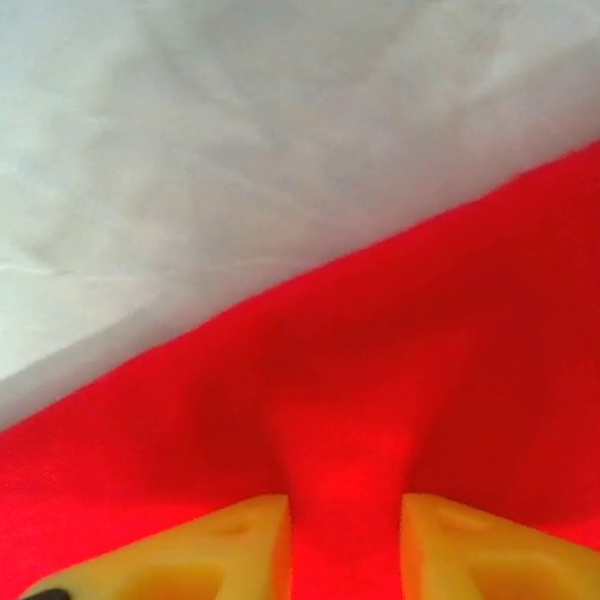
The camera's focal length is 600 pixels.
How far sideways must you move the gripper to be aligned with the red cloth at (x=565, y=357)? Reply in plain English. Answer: Close to 2.9 centimetres right.
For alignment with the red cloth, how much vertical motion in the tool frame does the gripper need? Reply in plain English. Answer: Looks like 3.0 centimetres up.
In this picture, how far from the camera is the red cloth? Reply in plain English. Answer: About 7.9 centimetres from the camera.
